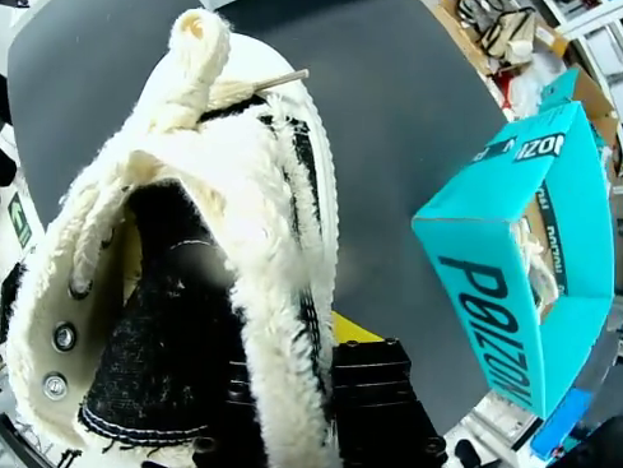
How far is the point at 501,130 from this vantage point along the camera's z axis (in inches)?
13.37

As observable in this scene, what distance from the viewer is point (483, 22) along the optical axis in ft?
2.99

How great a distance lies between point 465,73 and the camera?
325 mm

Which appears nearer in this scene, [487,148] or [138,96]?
[138,96]

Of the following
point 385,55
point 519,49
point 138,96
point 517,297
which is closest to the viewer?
point 517,297

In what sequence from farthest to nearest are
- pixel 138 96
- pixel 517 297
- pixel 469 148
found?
pixel 469 148 → pixel 138 96 → pixel 517 297

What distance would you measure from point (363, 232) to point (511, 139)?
0.810ft

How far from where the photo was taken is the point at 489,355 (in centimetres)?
30.8

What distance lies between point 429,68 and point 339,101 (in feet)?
0.54

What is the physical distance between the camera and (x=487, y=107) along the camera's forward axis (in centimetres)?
33.4

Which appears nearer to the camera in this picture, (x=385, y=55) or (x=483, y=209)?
(x=483, y=209)

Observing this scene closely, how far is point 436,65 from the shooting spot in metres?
0.31

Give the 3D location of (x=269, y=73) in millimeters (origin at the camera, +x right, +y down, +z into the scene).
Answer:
(-20, -72, 105)

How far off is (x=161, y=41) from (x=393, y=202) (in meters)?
0.37

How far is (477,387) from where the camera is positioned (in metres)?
0.37

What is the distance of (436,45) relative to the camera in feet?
1.03

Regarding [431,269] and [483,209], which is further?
[431,269]

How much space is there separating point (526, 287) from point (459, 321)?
7.40 inches

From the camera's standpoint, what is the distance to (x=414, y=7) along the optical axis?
0.30 m

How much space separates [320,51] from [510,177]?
266 millimetres

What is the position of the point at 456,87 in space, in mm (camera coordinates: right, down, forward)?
(220, -221, 322)

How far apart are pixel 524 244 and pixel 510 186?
127 millimetres

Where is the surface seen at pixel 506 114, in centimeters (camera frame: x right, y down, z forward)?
(108.3, -65.5, 109.7)
